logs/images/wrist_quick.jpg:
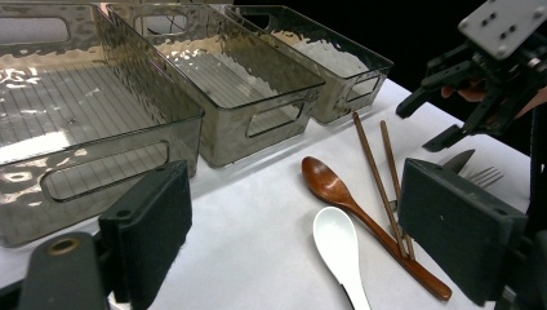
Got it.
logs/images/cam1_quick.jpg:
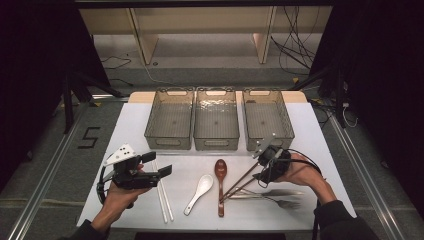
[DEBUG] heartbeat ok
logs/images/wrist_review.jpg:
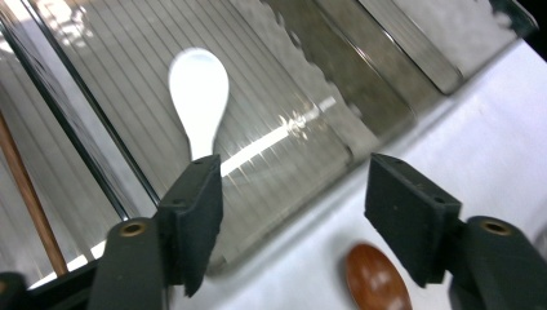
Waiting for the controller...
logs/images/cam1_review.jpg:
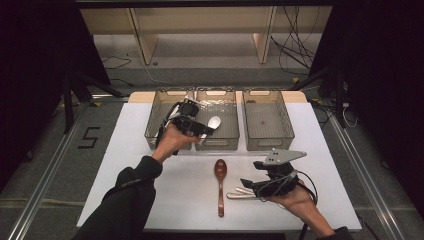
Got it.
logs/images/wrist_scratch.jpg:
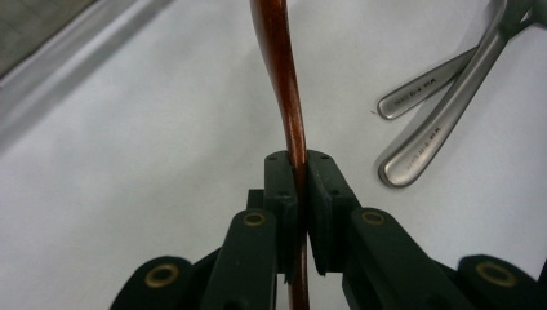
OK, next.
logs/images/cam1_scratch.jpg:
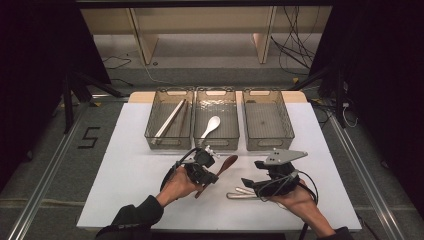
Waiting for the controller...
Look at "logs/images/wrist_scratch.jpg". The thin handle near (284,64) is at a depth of 82 millimetres.
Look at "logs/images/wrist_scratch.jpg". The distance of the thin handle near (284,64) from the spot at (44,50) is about 117 millimetres.
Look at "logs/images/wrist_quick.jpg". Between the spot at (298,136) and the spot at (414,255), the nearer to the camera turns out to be the spot at (414,255).
